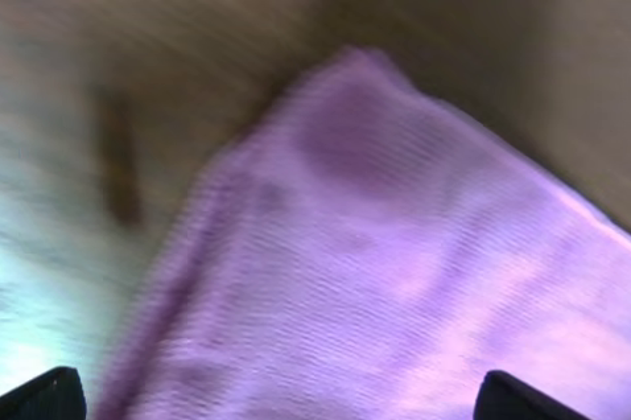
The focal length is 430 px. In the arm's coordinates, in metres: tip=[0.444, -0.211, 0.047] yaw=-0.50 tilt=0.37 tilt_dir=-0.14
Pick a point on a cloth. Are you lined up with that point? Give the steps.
Cloth: at (387, 264)
Where the gripper would land: (218, 291)
Error right in the image ≈ 0.063 m
Error up in the image ≈ 0.002 m
Image right, in the arm's axes = (cos(yaw), sin(yaw)) = (cos(-0.50), sin(-0.50)) = (0.878, -0.479)
Image up, in the arm's axes = (-sin(yaw), cos(yaw)) = (0.479, 0.878)
Move = error right × image right + error up × image up = 0.063 × (0.878, -0.479) + 0.002 × (0.479, 0.878) = (0.056, -0.028) m
Target = tip + move = (0.444, -0.211) + (0.056, -0.028) = (0.500, -0.239) m
Distance to move = √(0.056² + (-0.028)²) = 0.063 m
Lined up (within 0.02 m)? 0.063 ≥ 0.02, so no
